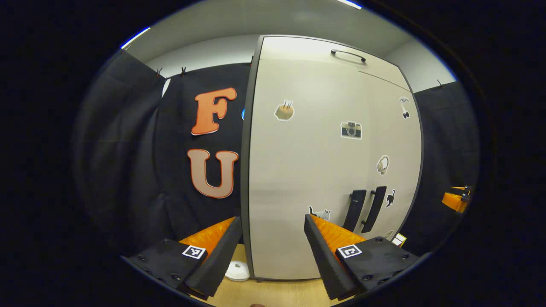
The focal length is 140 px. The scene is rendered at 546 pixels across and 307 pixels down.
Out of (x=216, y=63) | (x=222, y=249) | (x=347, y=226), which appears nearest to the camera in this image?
(x=222, y=249)

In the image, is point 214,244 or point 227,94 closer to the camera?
point 214,244

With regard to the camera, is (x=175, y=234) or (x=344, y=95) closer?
(x=344, y=95)

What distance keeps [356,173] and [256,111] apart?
273 mm

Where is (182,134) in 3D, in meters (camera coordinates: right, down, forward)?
(-0.597, -0.158, 0.757)

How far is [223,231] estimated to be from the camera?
105 millimetres

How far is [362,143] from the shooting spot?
0.268 meters

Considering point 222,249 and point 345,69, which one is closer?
point 222,249

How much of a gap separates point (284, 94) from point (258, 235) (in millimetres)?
368

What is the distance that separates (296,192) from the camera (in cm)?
27.3

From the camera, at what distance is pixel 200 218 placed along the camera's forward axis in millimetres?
791

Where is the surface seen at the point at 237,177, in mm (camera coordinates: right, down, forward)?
(-200, 140, 767)

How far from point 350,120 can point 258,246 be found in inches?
16.61

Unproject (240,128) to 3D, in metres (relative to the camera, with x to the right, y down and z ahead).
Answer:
(-0.186, -0.184, 0.779)

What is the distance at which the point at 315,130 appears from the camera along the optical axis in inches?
10.38

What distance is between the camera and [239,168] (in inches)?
30.22

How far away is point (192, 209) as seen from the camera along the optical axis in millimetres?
784

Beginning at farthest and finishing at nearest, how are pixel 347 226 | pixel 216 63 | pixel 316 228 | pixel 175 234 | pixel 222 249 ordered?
pixel 216 63 > pixel 175 234 > pixel 347 226 > pixel 316 228 > pixel 222 249

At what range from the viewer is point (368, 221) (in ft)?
0.777

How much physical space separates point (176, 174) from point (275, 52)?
942mm

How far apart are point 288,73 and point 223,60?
107.6 cm

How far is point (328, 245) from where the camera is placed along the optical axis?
7.6cm

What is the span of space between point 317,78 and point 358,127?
0.159m
